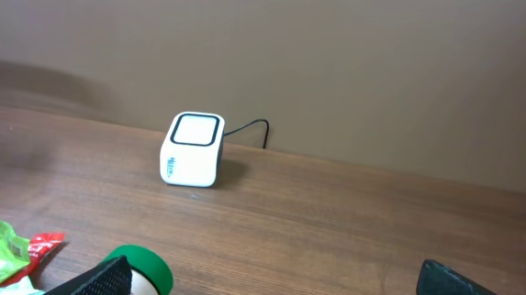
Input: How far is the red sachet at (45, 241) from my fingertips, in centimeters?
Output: ~35.7 cm
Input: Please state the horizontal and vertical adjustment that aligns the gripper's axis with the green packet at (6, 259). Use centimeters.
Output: 25.9 cm to the left, then 13.1 cm down
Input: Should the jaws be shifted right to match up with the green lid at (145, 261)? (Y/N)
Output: N
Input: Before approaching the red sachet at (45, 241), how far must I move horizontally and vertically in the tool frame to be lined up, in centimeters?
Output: 26.1 cm to the left, then 14.8 cm down
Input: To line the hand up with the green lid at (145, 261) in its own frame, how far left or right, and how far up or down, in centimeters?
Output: 10.8 cm to the left, then 10.6 cm down
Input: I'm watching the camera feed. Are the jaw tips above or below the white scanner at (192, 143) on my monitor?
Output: below
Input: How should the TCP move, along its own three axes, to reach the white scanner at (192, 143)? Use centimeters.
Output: 13.4 cm to the left, then 9.6 cm down, then 37.3 cm forward
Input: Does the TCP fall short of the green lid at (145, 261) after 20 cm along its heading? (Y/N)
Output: N
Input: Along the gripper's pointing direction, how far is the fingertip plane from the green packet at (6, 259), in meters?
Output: ~0.147 m
